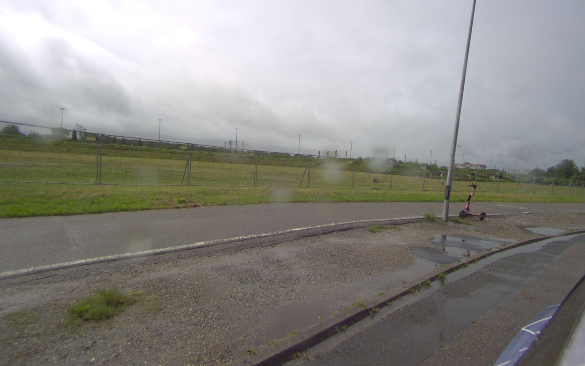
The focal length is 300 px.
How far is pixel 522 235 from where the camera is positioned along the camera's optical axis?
824 cm

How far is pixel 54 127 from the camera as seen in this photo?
409 inches

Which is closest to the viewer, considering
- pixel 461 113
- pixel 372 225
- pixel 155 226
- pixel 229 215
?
pixel 155 226

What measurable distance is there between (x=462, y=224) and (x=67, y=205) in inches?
415

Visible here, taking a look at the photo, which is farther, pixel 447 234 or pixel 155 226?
pixel 447 234

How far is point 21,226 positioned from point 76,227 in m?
0.85

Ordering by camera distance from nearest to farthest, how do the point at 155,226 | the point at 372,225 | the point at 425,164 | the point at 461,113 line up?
1. the point at 155,226
2. the point at 372,225
3. the point at 461,113
4. the point at 425,164

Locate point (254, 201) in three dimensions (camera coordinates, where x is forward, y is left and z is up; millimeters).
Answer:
(9349, 1060, -662)

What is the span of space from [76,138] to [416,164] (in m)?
20.7

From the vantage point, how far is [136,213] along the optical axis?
6.76 metres

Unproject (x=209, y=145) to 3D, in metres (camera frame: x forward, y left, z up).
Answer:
(14.14, 3.70, 1.53)

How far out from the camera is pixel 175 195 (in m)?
9.09

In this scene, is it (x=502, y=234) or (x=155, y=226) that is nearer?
(x=155, y=226)

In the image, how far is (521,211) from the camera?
43.2ft

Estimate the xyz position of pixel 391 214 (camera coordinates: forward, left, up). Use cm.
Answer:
(943, -321, -106)

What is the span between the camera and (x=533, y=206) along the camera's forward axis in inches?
626

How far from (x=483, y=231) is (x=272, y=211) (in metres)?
5.90

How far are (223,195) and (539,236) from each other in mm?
9235

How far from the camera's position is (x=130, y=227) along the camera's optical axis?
552 cm

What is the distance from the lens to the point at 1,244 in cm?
417

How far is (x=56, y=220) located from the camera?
5.52 metres

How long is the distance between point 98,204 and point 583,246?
11423 millimetres

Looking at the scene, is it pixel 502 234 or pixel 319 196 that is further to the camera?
pixel 319 196
